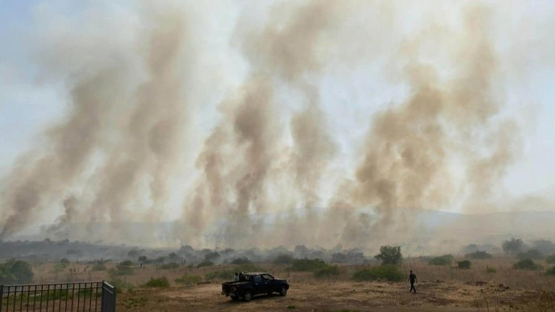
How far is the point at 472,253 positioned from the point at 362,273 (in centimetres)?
4914

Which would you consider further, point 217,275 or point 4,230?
point 4,230

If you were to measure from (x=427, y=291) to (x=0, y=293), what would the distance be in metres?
23.0

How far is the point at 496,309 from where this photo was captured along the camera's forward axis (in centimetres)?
1770

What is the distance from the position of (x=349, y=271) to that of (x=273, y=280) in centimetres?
1879

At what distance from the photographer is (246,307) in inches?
733

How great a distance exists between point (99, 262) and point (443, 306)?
57.6 m

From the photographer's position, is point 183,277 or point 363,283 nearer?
point 363,283

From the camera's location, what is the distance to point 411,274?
76.9 ft

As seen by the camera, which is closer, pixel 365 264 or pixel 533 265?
pixel 533 265

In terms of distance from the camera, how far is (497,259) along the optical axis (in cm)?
5656

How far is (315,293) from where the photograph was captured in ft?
77.8

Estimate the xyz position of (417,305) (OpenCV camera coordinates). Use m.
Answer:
(7.30, 7.81, 19.28)

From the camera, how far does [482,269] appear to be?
39.3 metres

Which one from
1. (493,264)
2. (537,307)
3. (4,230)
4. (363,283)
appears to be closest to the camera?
(537,307)

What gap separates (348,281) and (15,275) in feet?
115

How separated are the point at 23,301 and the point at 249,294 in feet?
43.1

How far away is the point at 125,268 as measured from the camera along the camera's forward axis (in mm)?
47281

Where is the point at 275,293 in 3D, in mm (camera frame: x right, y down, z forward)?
(-97, 8670, 23219)

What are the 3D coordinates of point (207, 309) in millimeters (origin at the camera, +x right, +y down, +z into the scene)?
(-3524, 7715, 18500)

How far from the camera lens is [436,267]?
42906 mm

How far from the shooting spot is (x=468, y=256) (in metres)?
66.4

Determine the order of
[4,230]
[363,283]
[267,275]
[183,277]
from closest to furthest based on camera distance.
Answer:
[267,275], [363,283], [183,277], [4,230]
